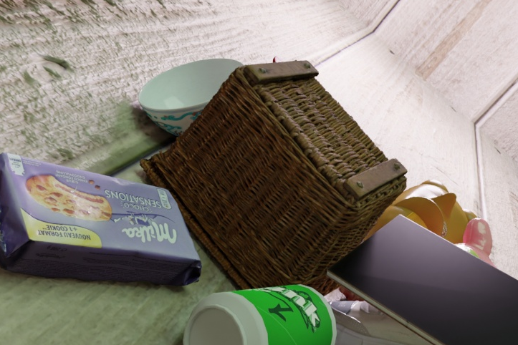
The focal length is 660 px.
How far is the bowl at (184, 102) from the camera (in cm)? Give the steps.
Endpoints: (226, 58), (164, 130)
True span ≈ 12.6 cm
Span in the image = √((226 - 164)² + (130 - 58)²) = 95 px
Distance = focal length × true span / span in the image = 660 × 12.6 / 95 = 87.5 cm
